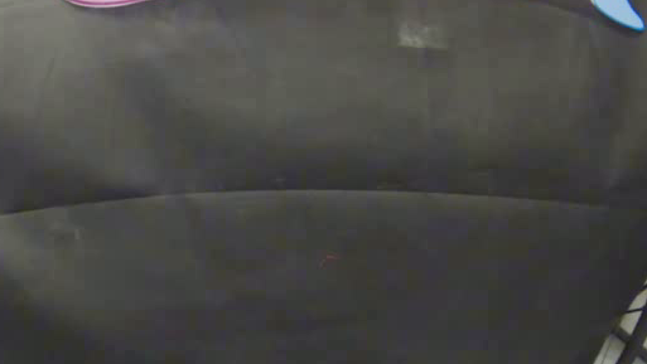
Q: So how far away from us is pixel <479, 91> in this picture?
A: about 49.1 cm
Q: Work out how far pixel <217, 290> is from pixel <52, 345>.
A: about 27.4 cm
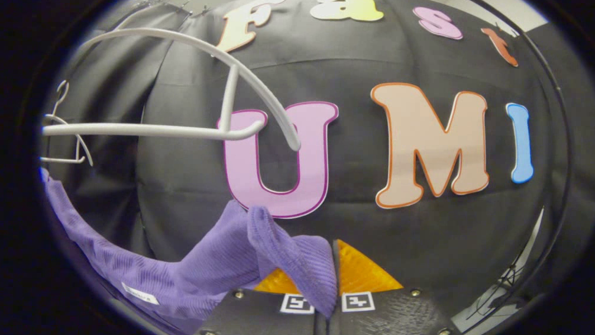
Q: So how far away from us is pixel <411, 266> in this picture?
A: about 33.0 cm
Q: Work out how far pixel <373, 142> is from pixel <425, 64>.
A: about 29.6 cm
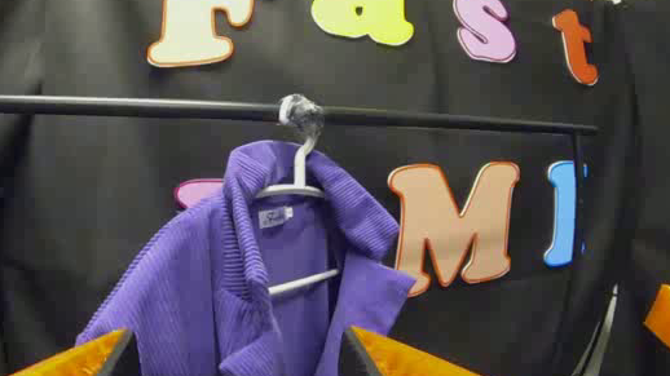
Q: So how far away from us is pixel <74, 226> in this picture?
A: about 61.5 cm
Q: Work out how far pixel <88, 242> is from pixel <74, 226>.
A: about 4.1 cm
